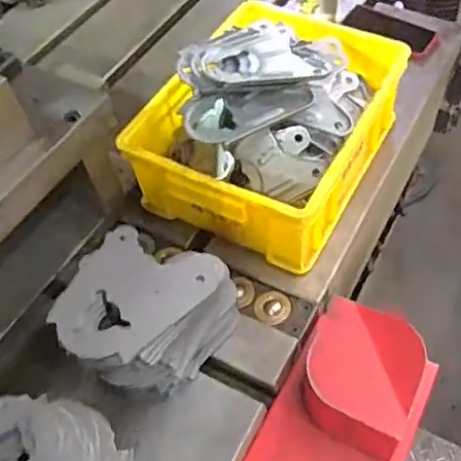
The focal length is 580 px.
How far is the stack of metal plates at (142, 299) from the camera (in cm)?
62.0
